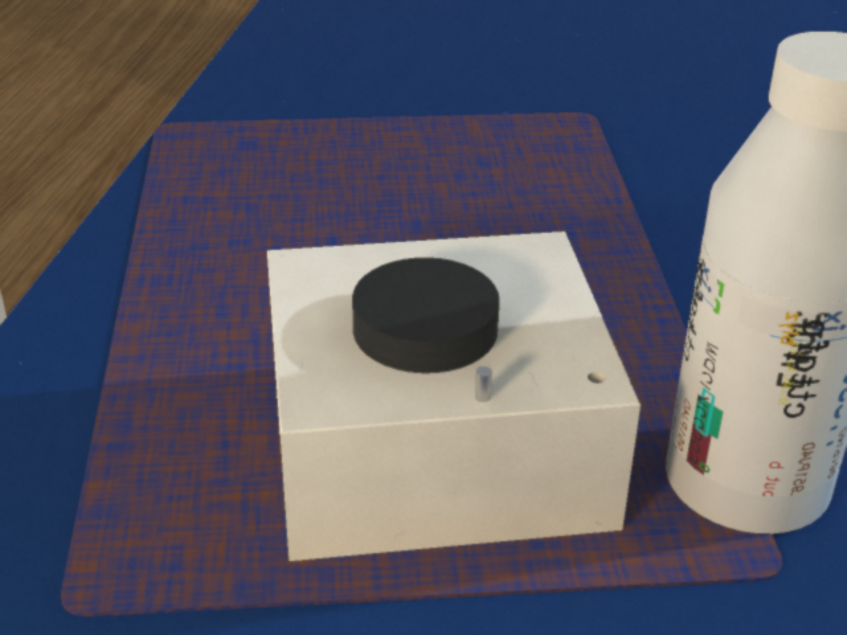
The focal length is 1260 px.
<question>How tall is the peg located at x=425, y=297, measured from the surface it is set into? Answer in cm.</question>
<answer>1.1</answer>
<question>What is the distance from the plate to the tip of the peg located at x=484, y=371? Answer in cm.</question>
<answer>0.9</answer>
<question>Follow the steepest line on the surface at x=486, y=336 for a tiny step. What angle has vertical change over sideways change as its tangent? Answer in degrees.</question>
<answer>90</answer>
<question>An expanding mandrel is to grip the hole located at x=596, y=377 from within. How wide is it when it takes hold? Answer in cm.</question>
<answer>0.5</answer>
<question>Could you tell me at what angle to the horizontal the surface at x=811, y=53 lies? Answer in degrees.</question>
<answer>0</answer>
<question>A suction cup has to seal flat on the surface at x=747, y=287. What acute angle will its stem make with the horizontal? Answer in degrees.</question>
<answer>2</answer>
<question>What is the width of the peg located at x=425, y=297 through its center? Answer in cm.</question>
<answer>4.3</answer>
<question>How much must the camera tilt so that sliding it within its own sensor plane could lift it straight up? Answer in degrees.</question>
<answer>36</answer>
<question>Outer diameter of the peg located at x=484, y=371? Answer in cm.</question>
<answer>0.4</answer>
